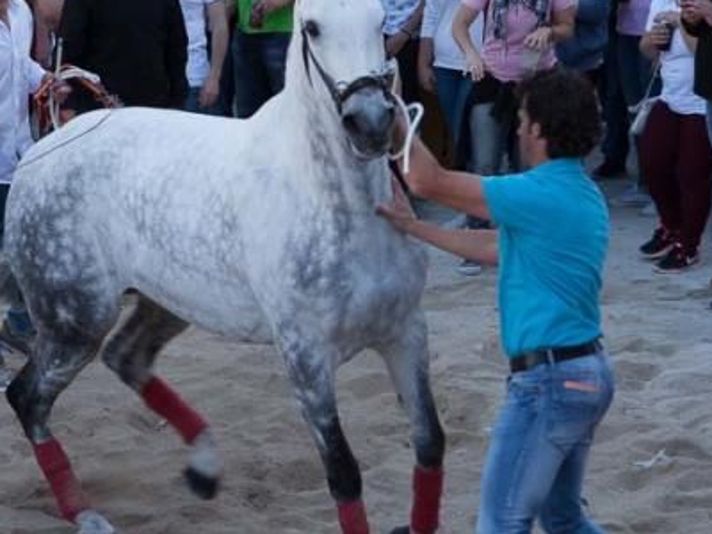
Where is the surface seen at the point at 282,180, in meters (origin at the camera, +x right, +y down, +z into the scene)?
(-0.25, -0.30, 6.93)

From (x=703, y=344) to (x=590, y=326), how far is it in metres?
3.95

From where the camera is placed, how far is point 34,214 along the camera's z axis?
25.8ft

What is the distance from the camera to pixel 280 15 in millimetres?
11670

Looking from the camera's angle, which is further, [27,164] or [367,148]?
[27,164]

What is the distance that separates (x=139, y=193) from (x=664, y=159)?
432 centimetres

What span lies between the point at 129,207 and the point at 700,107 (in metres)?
4.20

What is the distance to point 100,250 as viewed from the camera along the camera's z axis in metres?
7.69

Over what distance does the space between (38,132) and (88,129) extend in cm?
163

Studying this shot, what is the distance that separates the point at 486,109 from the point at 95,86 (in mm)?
2952

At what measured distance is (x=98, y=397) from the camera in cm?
938

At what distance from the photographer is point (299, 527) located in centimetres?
783

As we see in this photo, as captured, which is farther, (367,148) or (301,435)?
(301,435)

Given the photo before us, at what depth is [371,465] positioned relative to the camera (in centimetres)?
843

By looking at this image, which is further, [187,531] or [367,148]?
[187,531]

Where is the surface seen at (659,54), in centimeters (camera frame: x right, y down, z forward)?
(164, -115, 1105)

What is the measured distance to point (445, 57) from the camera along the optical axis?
1149 cm

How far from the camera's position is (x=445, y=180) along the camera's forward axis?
5.93 m

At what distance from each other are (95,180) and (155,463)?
1472 millimetres

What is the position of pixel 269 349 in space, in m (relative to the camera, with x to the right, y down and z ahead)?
(-0.43, 0.41, 10.02)

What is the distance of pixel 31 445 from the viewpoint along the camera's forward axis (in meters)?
8.28
